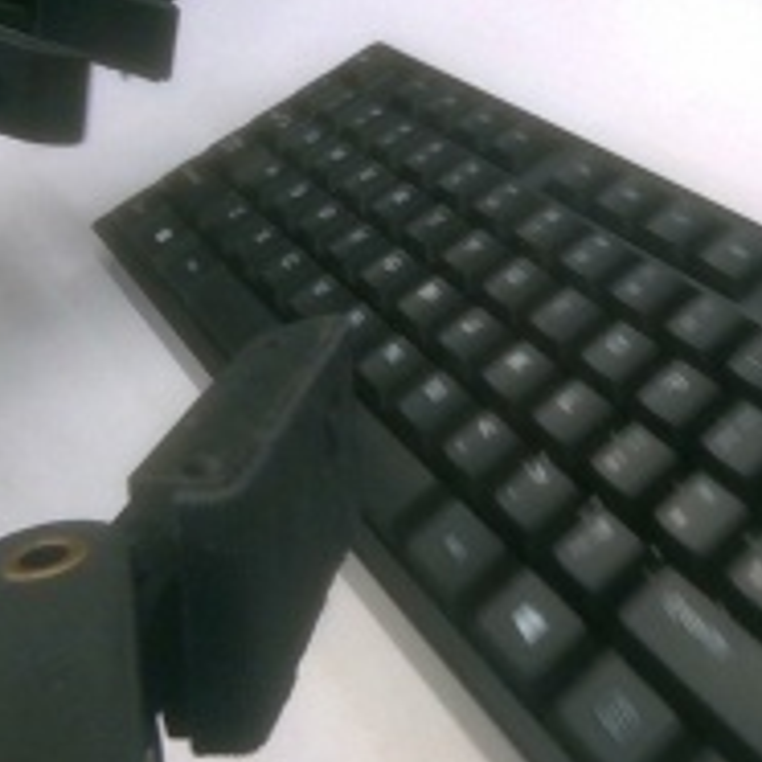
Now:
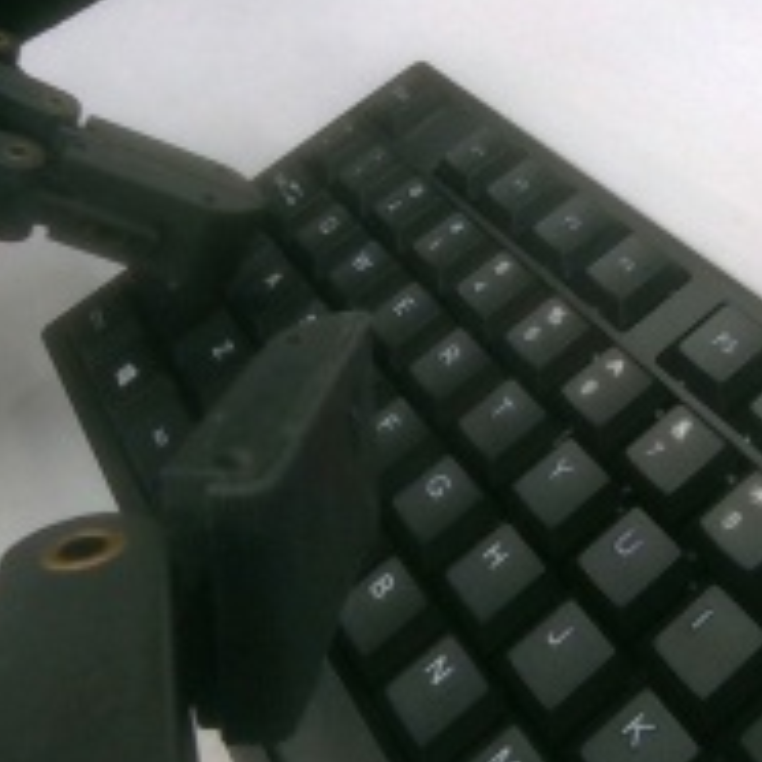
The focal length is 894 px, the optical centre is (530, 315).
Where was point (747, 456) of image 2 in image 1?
[595, 229]
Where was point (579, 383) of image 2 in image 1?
[487, 202]
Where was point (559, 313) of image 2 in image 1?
[474, 168]
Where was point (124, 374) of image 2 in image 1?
[161, 235]
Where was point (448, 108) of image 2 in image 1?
[400, 69]
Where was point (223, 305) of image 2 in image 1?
[233, 188]
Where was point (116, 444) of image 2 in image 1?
[157, 279]
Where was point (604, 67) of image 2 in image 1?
[513, 49]
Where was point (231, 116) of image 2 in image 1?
[229, 97]
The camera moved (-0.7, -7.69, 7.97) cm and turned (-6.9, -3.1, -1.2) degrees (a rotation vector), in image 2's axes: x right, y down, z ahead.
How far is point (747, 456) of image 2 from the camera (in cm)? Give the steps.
Match in image 1: (595, 229)
Lens distortion: small
Without the rotation = (595, 229) rotated by (6.9, 3.1, 1.2) degrees = (649, 120)
Parallax in y = 120 - 456 = -336 px
Pixels from centre = 120 - 315 = -195 px
Depth = (focal length * move down - pixels from centre * move ahead) / parallax = (894 * (-7.69) - (-195) * 7.97) / (-336) = (-6874.86 - (-1554.15)) / (-336) = -5320.71 / (-336) = 15.8 cm
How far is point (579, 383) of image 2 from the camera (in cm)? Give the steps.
Match in image 1: (487, 202)
Lens distortion: small
Without the rotation = (487, 202) rotated by (6.9, 3.1, 1.2) degrees = (539, 90)
Parallax in y = 90 - 383 = -293 px
Pixels from centre = 90 - 315 = -225 px
Depth = (focal length * move down - pixels from centre * move ahead) / parallax = (894 * (-7.69) - (-225) * 7.97) / (-293) = (-6874.86 - (-1793.25)) / (-293) = -5081.61 / (-293) = 17.3 cm
